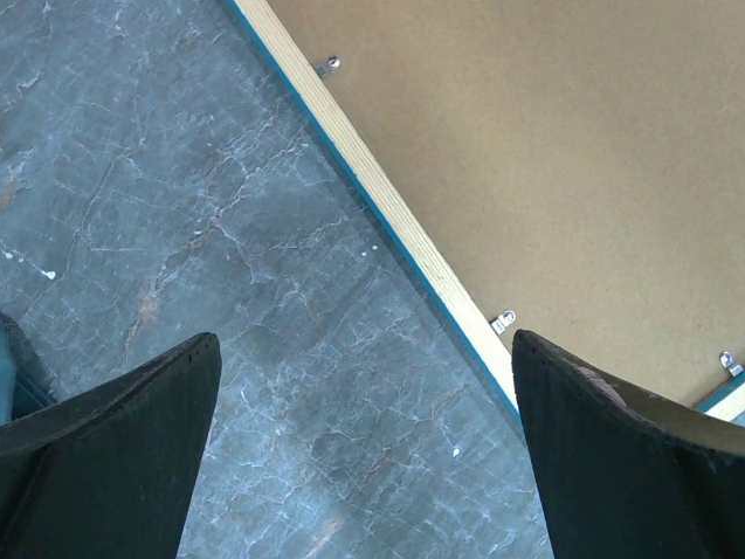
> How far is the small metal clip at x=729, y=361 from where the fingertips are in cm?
Around 27.7 cm
